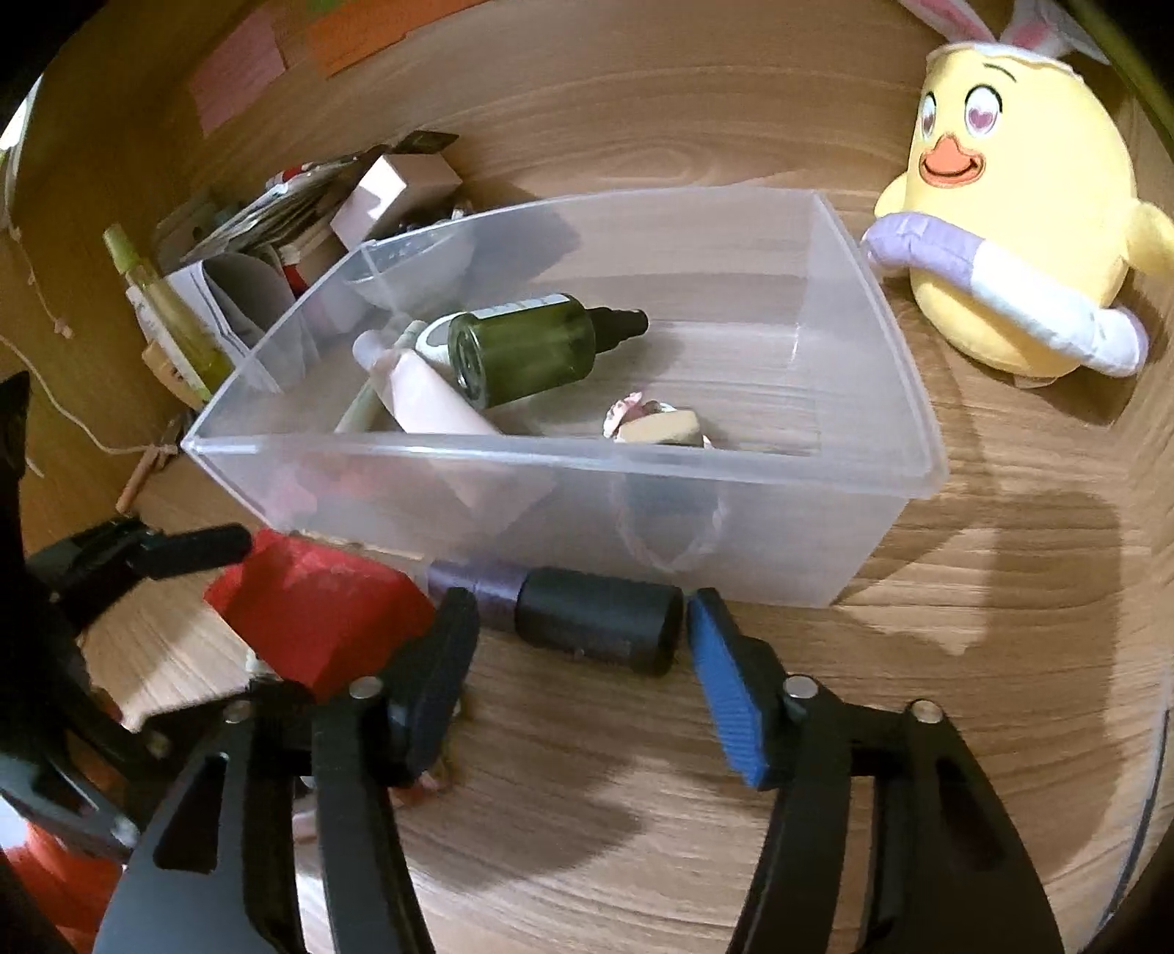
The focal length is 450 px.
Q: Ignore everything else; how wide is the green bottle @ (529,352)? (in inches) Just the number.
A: 1.5
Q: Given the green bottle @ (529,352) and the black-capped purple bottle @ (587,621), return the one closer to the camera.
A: black-capped purple bottle
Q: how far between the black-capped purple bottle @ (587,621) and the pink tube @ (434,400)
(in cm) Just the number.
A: 12.6
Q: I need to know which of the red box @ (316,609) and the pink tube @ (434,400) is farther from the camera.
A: pink tube
